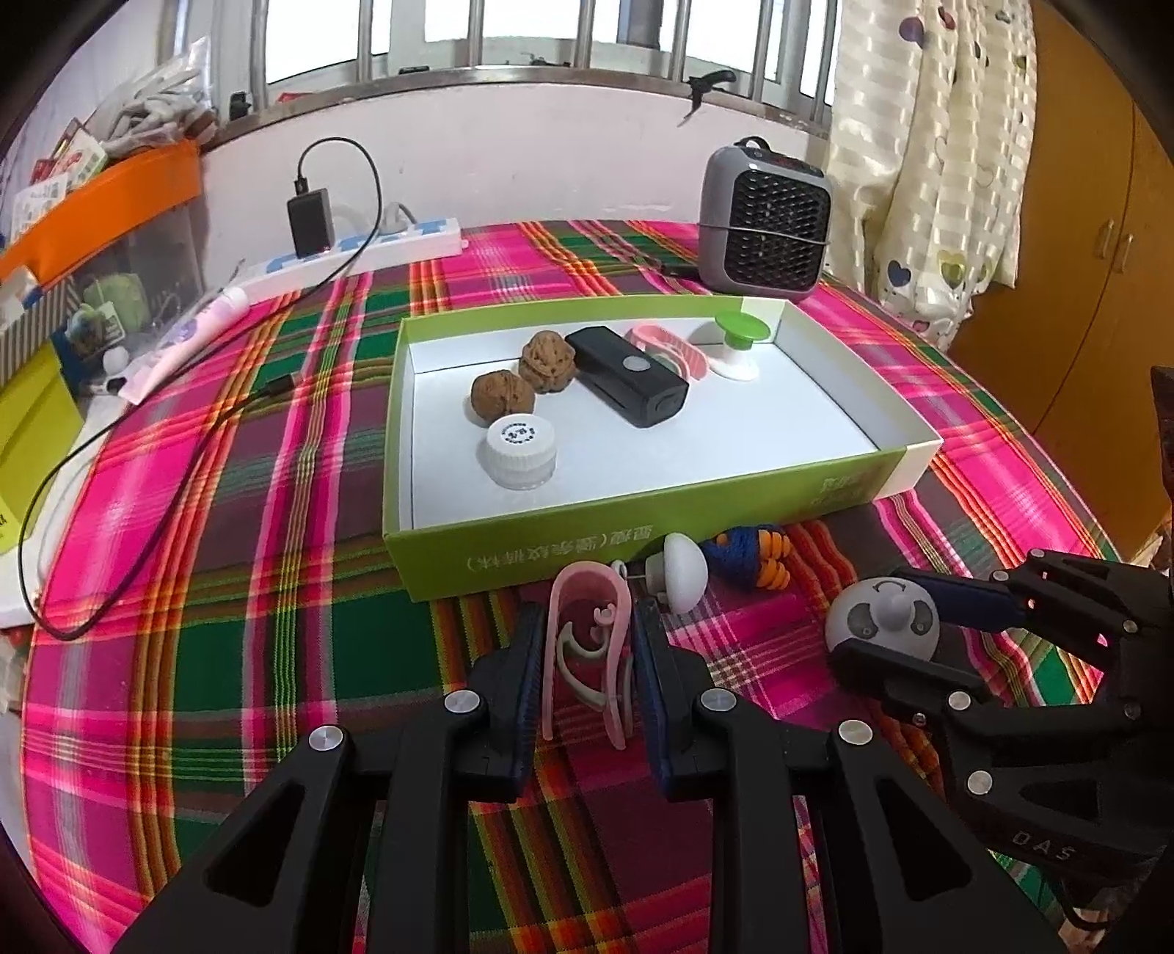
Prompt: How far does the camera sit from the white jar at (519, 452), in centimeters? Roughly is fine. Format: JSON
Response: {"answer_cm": 16}

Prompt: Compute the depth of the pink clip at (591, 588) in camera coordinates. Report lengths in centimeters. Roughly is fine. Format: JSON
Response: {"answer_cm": 12}

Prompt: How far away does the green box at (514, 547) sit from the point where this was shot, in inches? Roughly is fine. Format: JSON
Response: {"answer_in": 5}

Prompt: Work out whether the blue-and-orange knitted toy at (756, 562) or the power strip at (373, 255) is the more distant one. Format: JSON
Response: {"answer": "power strip"}

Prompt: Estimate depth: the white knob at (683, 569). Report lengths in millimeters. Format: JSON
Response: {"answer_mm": 131}

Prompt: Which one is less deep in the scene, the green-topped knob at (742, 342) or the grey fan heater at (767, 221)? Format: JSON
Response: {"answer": "green-topped knob"}

